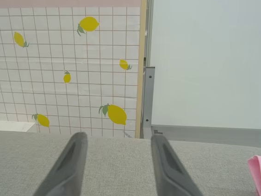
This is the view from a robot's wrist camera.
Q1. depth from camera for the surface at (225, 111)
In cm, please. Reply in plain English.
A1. The depth of the surface at (225, 111) is 106 centimetres.

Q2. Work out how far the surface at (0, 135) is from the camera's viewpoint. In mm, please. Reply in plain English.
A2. From the lens, the surface at (0, 135) is about 449 millimetres away.

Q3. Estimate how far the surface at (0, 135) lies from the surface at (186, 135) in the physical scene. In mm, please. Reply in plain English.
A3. The real-world distance between the surface at (186, 135) and the surface at (0, 135) is approximately 867 millimetres.

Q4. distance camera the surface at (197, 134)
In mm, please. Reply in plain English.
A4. The range from the camera to the surface at (197, 134) is 1114 millimetres.

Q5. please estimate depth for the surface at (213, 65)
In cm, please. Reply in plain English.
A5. The surface at (213, 65) has a depth from the camera of 99 centimetres.

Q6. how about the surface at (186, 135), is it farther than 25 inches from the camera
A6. yes

